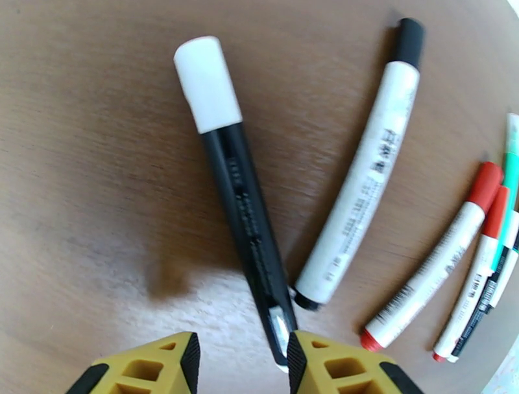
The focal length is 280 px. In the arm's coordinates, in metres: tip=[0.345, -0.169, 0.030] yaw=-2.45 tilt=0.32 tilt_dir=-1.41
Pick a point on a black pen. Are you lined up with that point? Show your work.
Black pen: pixel (250, 221)
Where the gripper would land: (241, 305)
Offset right in the image ≈ 0.000 m
Offset up in the image ≈ 0.041 m
Image right, in the arm's axes = (cos(yaw), sin(yaw)) = (cos(-2.45), sin(-2.45)) = (-0.770, -0.638)
Image up, in the arm's axes = (-sin(yaw), cos(yaw)) = (0.638, -0.770)
Move = offset right × image right + offset up × image up = 0.000 × (-0.770, -0.638) + 0.041 × (0.638, -0.770) = (0.026, -0.032) m
New position = tip + move = (0.345, -0.169) + (0.026, -0.032) = (0.371, -0.201) m
Length of the move = √(0.026² + (-0.032)²) = 0.041 m
Lined up (within 0.02 m)? 0.041 ≥ 0.02, so no
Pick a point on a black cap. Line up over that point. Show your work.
Black cap: pixel (410, 40)
Where the gripper would land: (241, 305)
Offset right in the image ≈ 0.075 m
Offset up in the image ≈ 0.121 m
Image right, in the arm's axes = (cos(yaw), sin(yaw)) = (cos(-2.45), sin(-2.45)) = (-0.770, -0.638)
Image up, in the arm's axes = (-sin(yaw), cos(yaw)) = (0.638, -0.770)
Move = offset right × image right + offset up × image up = 0.075 × (-0.770, -0.638) + 0.121 × (0.638, -0.770) = (0.019, -0.141) m
New position = tip + move = (0.345, -0.169) + (0.019, -0.141) = (0.364, -0.310) m
Length of the move = √(0.019² + (-0.141)²) = 0.142 m
Already lined up (within 0.02 m)? 0.142 ≥ 0.02, so no
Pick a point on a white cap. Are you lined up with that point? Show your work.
White cap: pixel (207, 85)
Where the gripper would land: (241, 305)
Offset right in the image ≈ -0.013 m
Offset up in the image ≈ 0.086 m
Image right, in the arm's axes = (cos(yaw), sin(yaw)) = (cos(-2.45), sin(-2.45)) = (-0.770, -0.638)
Image up, in the arm's axes = (-sin(yaw), cos(yaw)) = (0.638, -0.770)
Move = offset right × image right + offset up × image up = -0.013 × (-0.770, -0.638) + 0.086 × (0.638, -0.770) = (0.065, -0.058) m
New position = tip + move = (0.345, -0.169) + (0.065, -0.058) = (0.410, -0.227) m
Length of the move = √(0.065² + (-0.058)²) = 0.087 m
Lined up (within 0.02 m)? 0.087 ≥ 0.02, so no
